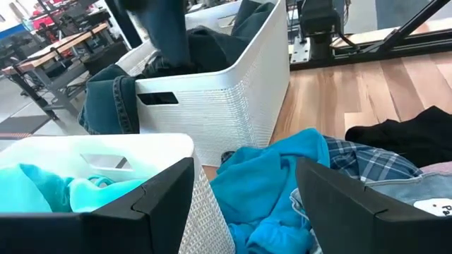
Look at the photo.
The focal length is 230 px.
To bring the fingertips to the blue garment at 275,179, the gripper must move 0.058 m to the right, 0.127 m down and 0.190 m forward.
